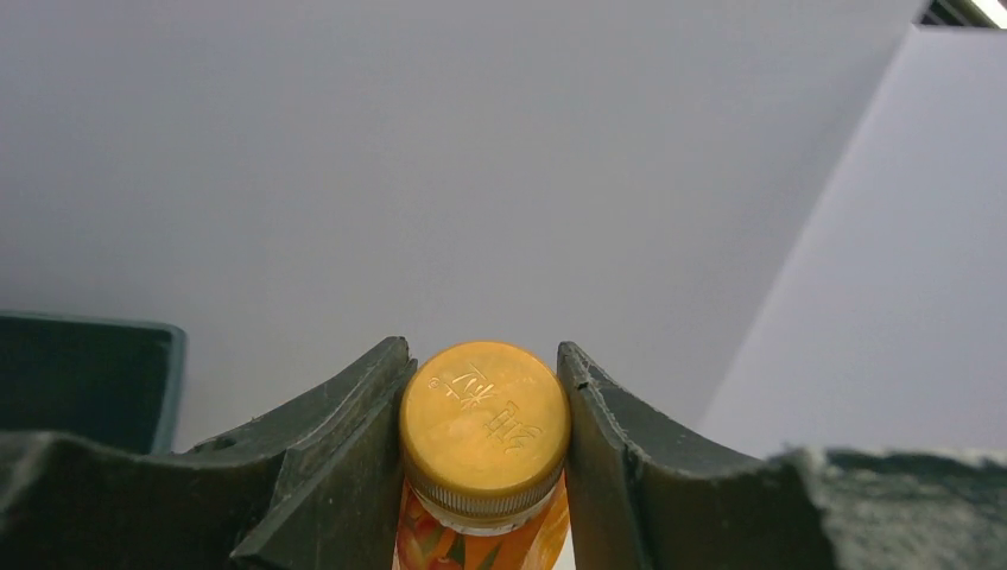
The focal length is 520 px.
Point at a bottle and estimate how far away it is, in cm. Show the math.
Pixel: (483, 415)
Edges: (403, 454), (563, 458)
Apparent size = √((563 - 403)² + (458 - 454)²) = 160 px
Physical size ≈ 3.1 cm
Distance from the camera = focal length × physical size / apparent size = 520 × 3.1 / 160 = 10.1 cm
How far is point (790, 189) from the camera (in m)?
0.807
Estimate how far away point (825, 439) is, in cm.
80.1
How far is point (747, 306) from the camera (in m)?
0.906
